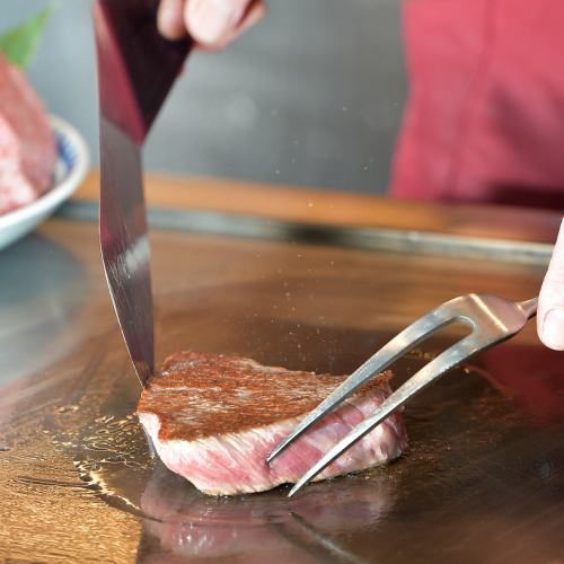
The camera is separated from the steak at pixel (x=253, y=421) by 25.7 in.
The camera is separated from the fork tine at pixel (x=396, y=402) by 24.6 in.
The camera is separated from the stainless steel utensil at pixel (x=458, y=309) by 25.5 in.
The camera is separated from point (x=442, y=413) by 27.6 in.
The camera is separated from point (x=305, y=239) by 35.0 in.
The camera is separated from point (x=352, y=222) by 35.1 in.
